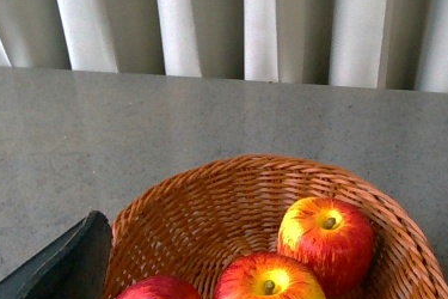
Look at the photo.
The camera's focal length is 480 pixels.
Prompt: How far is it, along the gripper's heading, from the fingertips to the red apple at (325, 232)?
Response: around 17.8 centimetres

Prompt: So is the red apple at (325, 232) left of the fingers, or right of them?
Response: right

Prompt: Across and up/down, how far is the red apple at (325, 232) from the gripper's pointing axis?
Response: right 4.1 centimetres / down 16.2 centimetres

